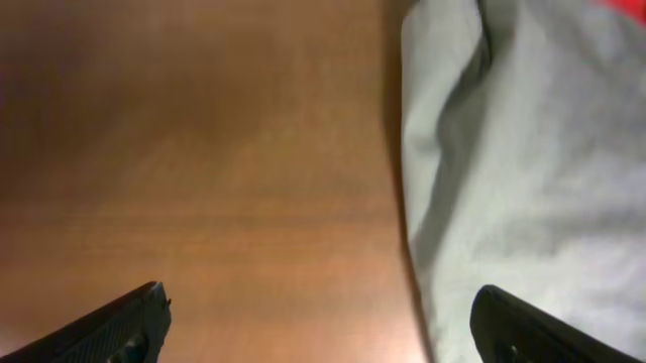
> What's the z-distance of the point at (546, 201) from the camera?
9.3 inches
> Tell me the distance from the camera to the point at (165, 46).
10.5 inches
> does the point at (135, 65) sit closer to the lens than the point at (531, 15) does
Write 1 for yes and 0 for no.
0
> The point at (244, 97) — depth?
10.4 inches
> Check whether the distance from the camera to the point at (358, 51) is below 6 inches. Write 1 for yes and 0 for no.
0
> How far is the point at (630, 194) from where the picture was taken?
9.2 inches
> How far from the point at (244, 97) is the point at (531, 15)?
8.6 inches
